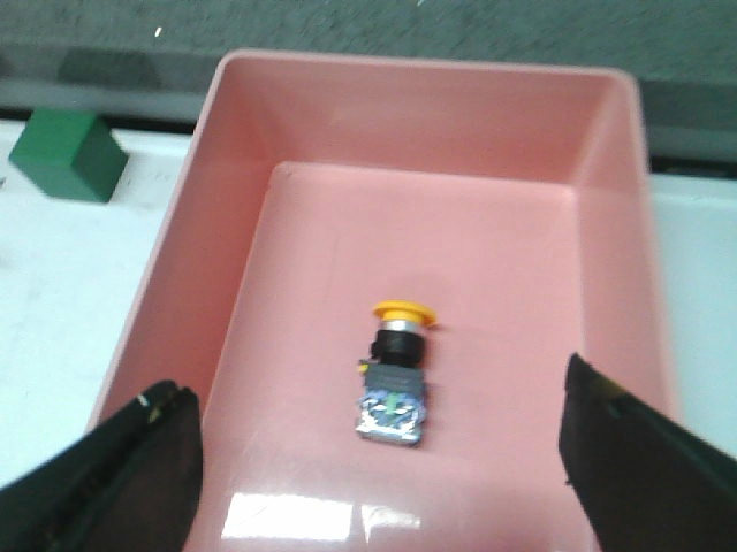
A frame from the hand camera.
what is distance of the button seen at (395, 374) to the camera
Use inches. 12.2
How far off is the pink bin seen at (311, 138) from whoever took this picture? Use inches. 15.5
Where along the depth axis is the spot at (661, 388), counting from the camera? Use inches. 9.3
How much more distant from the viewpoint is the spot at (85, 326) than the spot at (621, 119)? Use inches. 2.5
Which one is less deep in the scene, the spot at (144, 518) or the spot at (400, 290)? spot at (144, 518)
